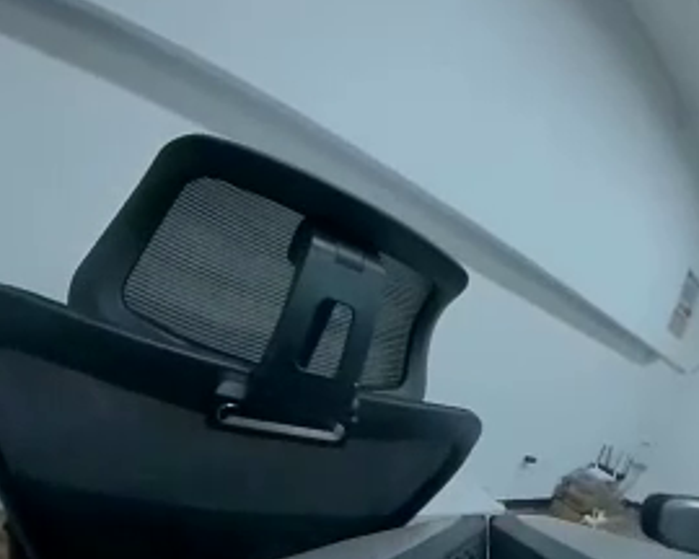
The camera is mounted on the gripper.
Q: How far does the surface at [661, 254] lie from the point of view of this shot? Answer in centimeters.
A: 200.9 centimeters.
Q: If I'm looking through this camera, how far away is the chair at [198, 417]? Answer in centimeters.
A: 28.4 centimeters.
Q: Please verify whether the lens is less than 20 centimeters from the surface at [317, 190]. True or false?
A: False.
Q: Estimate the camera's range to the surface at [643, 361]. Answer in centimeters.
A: 226.4 centimeters.
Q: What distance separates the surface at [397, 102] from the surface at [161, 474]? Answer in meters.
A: 1.295 meters.
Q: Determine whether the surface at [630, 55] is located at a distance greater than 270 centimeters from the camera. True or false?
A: False.
